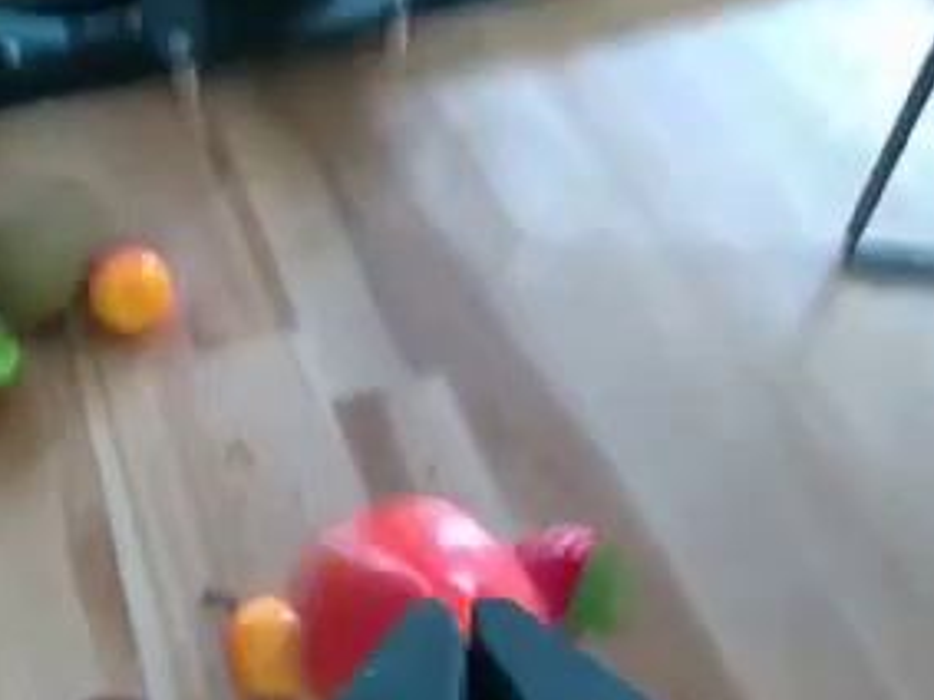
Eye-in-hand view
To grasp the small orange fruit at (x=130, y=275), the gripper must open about 0.031 metres.
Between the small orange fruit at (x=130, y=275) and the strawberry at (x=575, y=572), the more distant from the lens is the small orange fruit.
